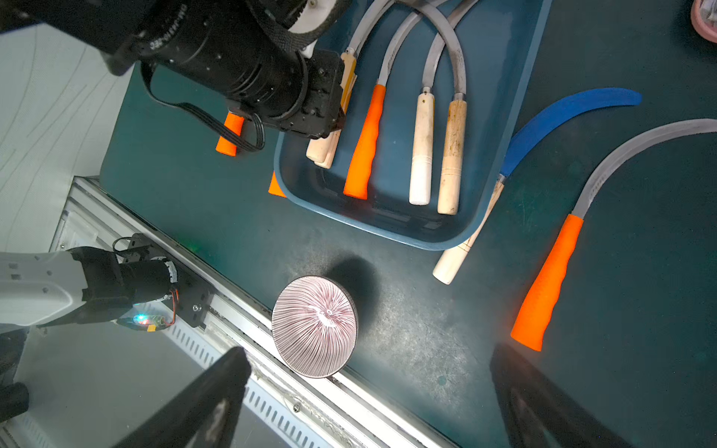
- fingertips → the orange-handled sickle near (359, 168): 26.1 centimetres
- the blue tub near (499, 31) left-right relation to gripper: Right
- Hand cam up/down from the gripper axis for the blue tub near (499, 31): Up
